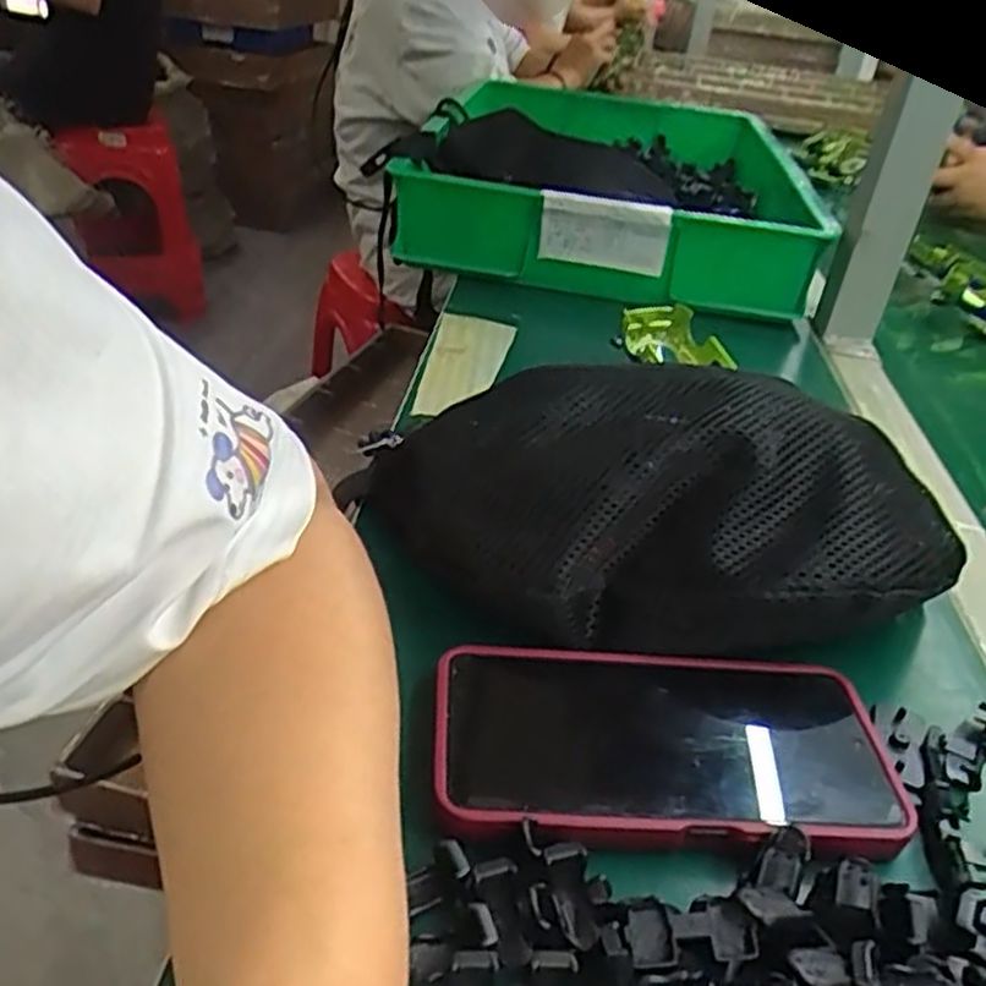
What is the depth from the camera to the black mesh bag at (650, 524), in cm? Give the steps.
Edges: (336, 501), (936, 501)
Real size across the view ≈ 26.2 cm
Size in pixels = 936 - 336 = 600 px
Focal length ≈ 870 px
Distance = focal length * real size / size in pixels = 870 * 26.2 / 600 = 38.0 cm
